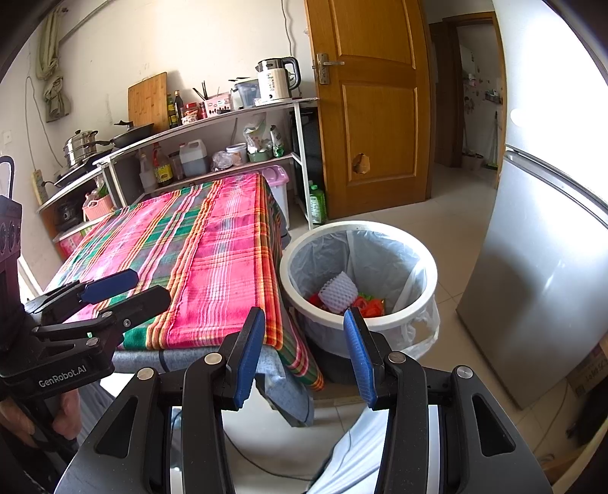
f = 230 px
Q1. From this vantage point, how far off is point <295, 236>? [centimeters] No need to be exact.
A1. Its depth is about 131 centimeters.

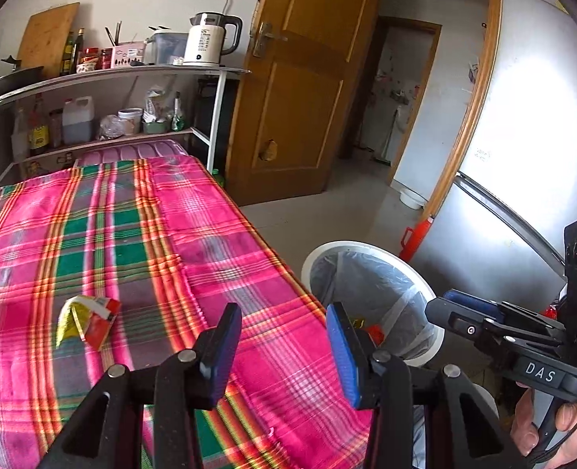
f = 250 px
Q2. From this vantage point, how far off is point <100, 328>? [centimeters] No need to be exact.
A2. Its depth is about 14 centimeters.

